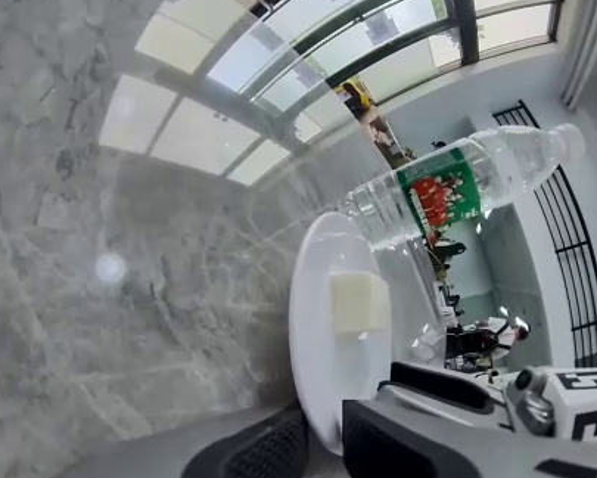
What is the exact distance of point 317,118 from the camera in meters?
0.294

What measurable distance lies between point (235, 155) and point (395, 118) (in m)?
4.560

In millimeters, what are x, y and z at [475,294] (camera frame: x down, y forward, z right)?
(1073, 3918, 3912)

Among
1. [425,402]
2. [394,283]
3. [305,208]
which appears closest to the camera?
[425,402]

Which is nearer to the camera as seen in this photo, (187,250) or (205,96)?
(187,250)

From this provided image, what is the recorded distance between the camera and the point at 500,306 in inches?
142.21

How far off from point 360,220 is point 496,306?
5.647 m

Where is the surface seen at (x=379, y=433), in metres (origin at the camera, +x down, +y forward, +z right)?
(0.070, 0.058, 0.029)

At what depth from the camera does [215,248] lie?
100 mm

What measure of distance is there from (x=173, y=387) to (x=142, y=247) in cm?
5.1

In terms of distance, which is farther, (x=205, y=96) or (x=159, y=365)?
(x=205, y=96)

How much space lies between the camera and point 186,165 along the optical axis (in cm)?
10.5

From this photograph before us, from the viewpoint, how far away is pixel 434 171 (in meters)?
0.157

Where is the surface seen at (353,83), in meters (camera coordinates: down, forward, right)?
(-2.401, 3.116, 0.751)

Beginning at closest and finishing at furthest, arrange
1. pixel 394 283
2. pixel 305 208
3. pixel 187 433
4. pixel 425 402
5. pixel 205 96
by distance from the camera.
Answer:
pixel 187 433
pixel 425 402
pixel 205 96
pixel 305 208
pixel 394 283

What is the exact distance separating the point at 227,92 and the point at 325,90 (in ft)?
1.096

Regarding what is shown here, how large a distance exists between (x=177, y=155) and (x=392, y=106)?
449.7 cm

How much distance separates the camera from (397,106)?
3526 millimetres

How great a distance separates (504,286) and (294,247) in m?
5.715

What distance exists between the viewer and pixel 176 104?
11.4cm

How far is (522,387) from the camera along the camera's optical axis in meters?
0.096

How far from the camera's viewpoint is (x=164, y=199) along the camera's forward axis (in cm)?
9.0

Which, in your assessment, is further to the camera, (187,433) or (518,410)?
(518,410)
